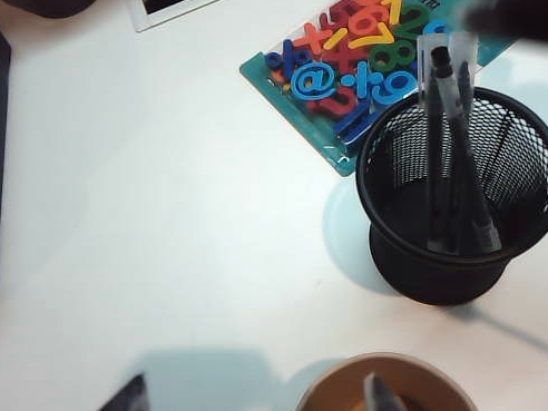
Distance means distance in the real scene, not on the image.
### Point (268, 370) to point (388, 279), how far?
roughly 89 millimeters

### Can you tell if point (434, 214) is closer to the camera than point (473, 55)?
No

### What distance is point (268, 370) from the camera at?
Close to 301 millimeters.

### Estimate, in the real 3D scene, the distance from point (502, 100) to point (16, 69).
Roughly 394 millimeters.

### Is point (502, 100) less than 100 millimeters away from where the picture was taken?
No

### Quick sanity check: point (149, 342) more than 500 millimeters out from the camera?
No

### Depth of point (388, 279) from the viewer?
The depth is 302 millimeters.

### Is point (16, 69) more than 300 millimeters from where the picture was taken?
Yes

